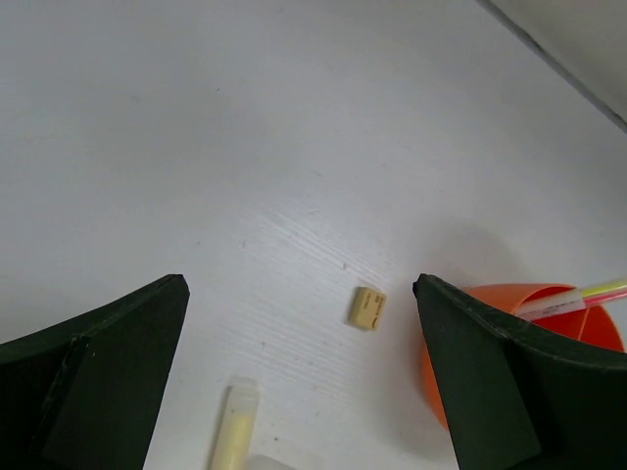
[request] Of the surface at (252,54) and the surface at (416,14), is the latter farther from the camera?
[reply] yes
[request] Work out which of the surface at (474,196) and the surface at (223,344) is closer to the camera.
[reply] The surface at (223,344), I think.
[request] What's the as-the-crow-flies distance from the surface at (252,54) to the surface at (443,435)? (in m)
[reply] Looks like 0.377 metres.
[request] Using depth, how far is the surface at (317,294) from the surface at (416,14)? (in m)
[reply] Just about 0.300 metres.
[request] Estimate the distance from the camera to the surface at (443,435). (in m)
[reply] The camera is 0.350 metres from the surface at (443,435).
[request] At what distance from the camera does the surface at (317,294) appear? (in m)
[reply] The depth is 0.319 metres.
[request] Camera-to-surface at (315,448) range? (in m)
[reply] Maybe 0.306 metres.
